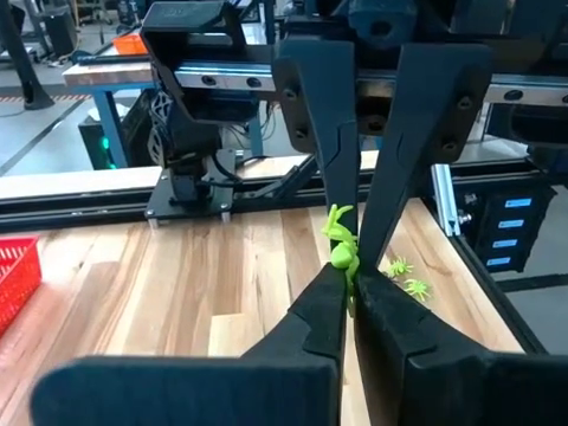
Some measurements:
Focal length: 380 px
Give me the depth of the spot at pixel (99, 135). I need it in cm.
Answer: About 197 cm
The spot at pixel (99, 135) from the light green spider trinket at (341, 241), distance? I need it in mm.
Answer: About 2113 mm
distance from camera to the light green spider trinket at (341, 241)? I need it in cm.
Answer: About 11 cm
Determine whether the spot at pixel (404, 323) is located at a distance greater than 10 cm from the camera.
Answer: No
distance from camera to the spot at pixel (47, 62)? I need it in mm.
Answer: About 4886 mm
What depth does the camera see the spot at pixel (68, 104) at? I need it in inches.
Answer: About 150 in
